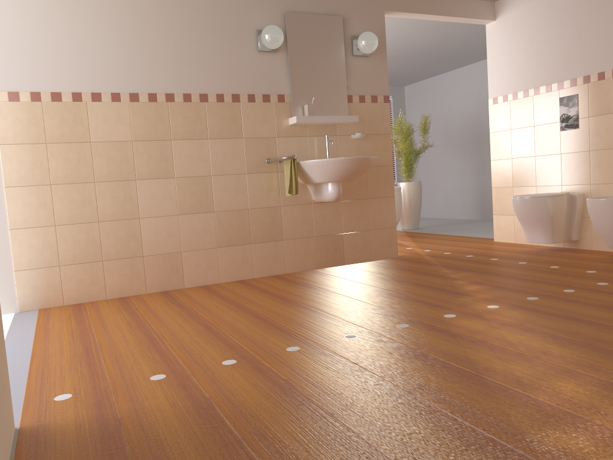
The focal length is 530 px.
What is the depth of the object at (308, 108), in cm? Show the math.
Edge pixels: (312, 97), (312, 115)
Physical span ≈ 14.4 cm
Span in the image = 115 - 97 = 18 px
Depth = focal length * physical span / span in the image = 530 * 14.4 / 18 = 424.0 cm
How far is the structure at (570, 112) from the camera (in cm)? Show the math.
Edge pixels: (568, 95), (569, 129)
Physical span ≈ 28.0 cm
Span in the image = sqrt((569 - 568)^2 + (129 - 95)^2) = 34 px
Depth = focal length * physical span / span in the image = 530 * 28.0 / 34 = 436.5 cm
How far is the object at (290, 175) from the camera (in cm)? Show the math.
Edge pixels: (293, 156), (295, 195)
Physical span ≈ 29.4 cm
Span in the image = sqrt((295 - 293)^2 + (195 - 156)^2) = 39 px
Depth = focal length * physical span / span in the image = 530 * 29.4 / 39 = 399.5 cm
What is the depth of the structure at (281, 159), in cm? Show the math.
Edge pixels: (265, 161), (296, 157)
Physical span ≈ 23.2 cm
Span in the image = sqrt((296 - 265)^2 + (161 - 157)^2) = 31 px
Depth = focal length * physical span / span in the image = 530 * 23.2 / 31 = 396.6 cm
